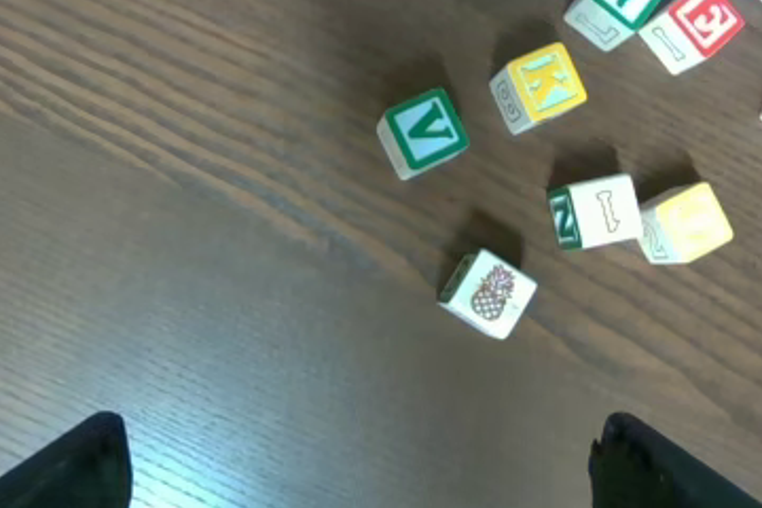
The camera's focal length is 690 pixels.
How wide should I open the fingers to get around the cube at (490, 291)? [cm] ~3.5 cm
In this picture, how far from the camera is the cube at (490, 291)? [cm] ~30.4 cm
